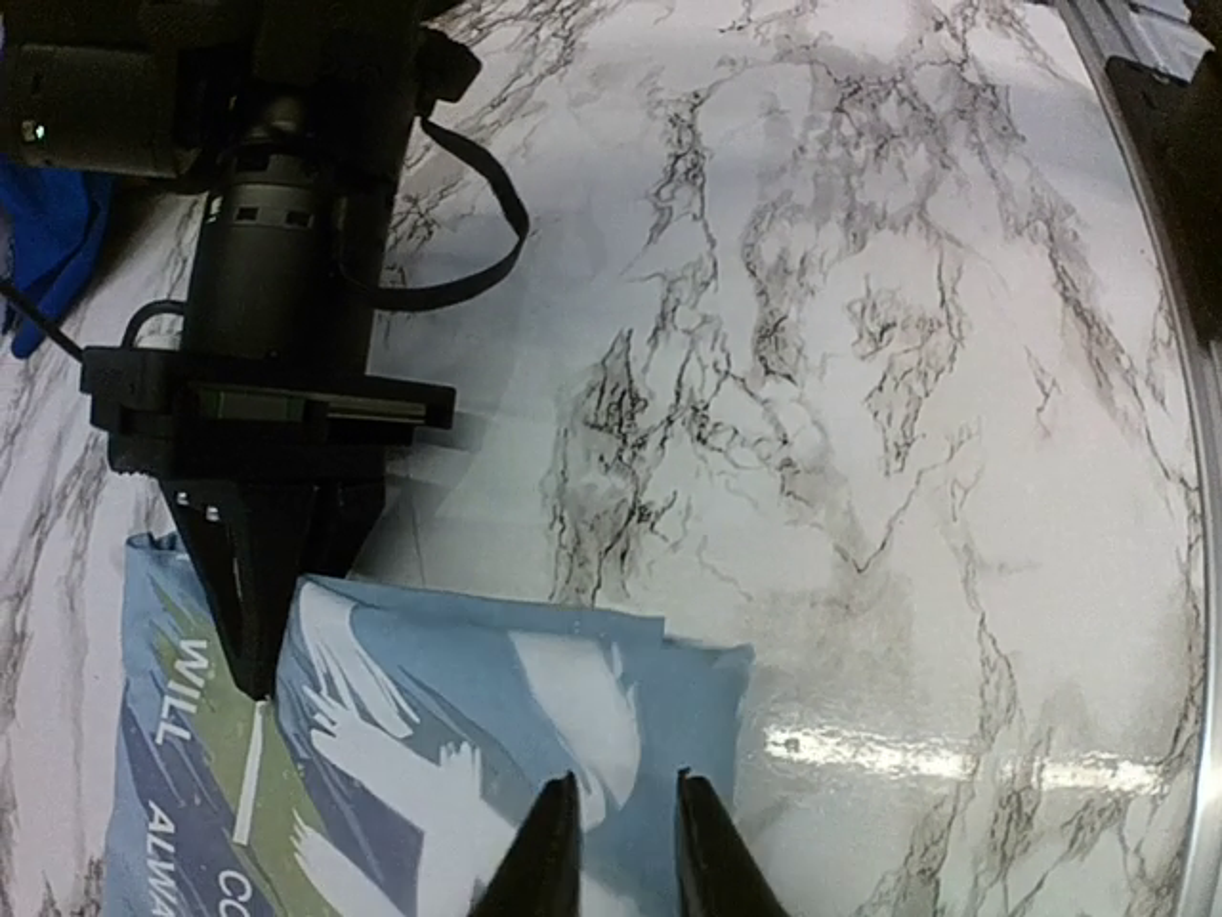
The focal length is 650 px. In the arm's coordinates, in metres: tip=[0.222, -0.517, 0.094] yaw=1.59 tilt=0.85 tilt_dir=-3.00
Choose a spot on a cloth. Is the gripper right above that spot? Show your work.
Cloth: at (405, 682)
Going straight down, the gripper lands at: (670, 777)
Error right in the image ≈ -0.055 m
Error up in the image ≈ 0.022 m
Image right, in the arm's axes = (cos(yaw), sin(yaw)) = (cos(1.59), sin(1.59)) = (-0.019, 1.000)
Image up, in the arm's axes = (-sin(yaw), cos(yaw)) = (-1.000, -0.019)
Move = error right × image right + error up × image up = -0.055 × (-0.019, 1.000) + 0.022 × (-1.000, -0.019) = (-0.021, -0.055) m
New position = tip + move = (0.222, -0.517) + (-0.021, -0.055) = (0.201, -0.572) m
Distance to move = √((-0.021)² + (-0.055)²) = 0.059 m
Lined up (within 0.02 m)? 0.059 ≥ 0.02, so no
